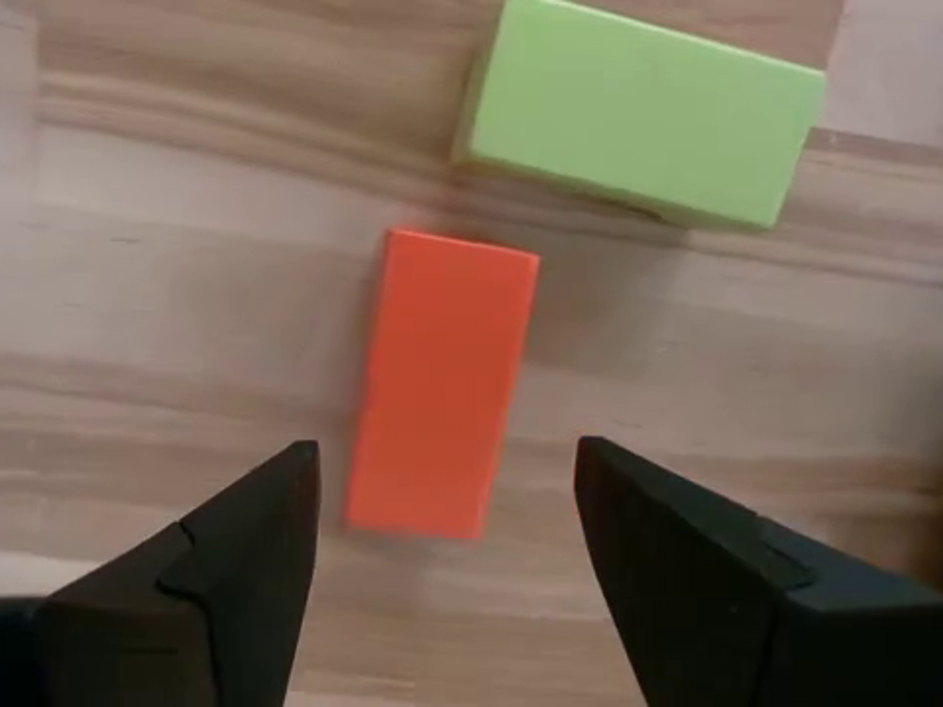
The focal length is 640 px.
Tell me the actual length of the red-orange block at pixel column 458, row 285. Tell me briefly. Approximately 6.0 cm.
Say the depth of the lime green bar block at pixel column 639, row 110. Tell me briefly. 11.4 cm, roughly.
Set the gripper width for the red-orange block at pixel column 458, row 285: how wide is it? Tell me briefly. Something like 2.9 cm.
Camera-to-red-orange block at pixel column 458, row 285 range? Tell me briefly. It's roughly 12.3 cm from the lens.
